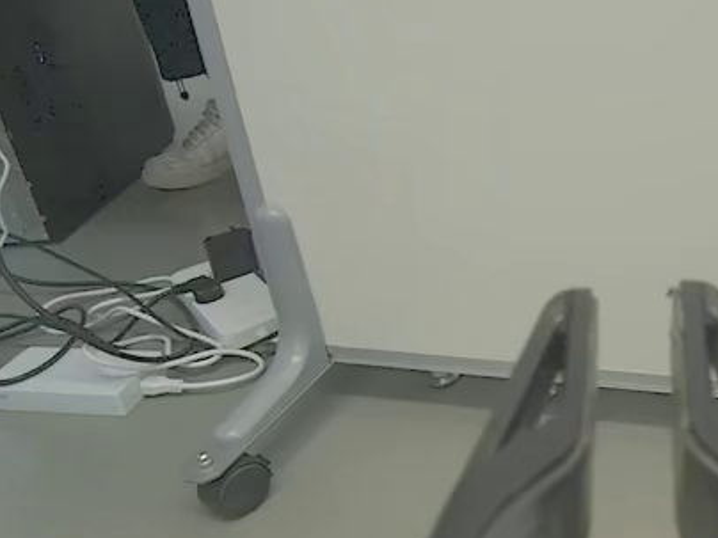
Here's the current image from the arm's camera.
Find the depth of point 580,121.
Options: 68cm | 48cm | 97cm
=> 68cm
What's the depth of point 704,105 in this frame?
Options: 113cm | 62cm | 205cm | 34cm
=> 62cm
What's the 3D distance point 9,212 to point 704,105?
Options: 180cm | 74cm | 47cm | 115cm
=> 115cm
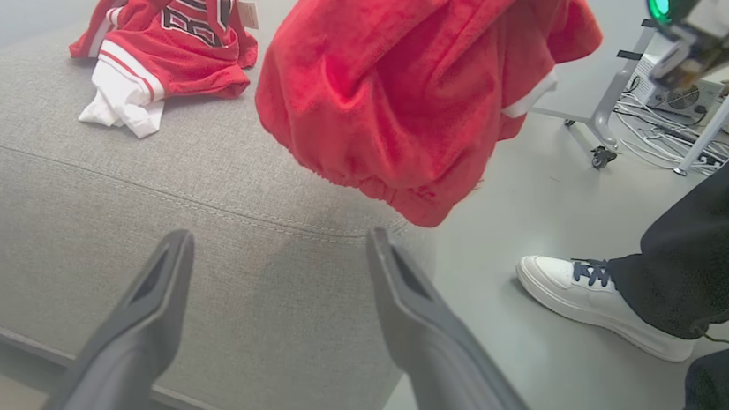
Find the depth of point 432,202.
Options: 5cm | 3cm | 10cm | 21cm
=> 21cm
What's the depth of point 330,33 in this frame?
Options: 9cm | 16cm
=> 16cm
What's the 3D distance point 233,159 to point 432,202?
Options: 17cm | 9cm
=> 17cm
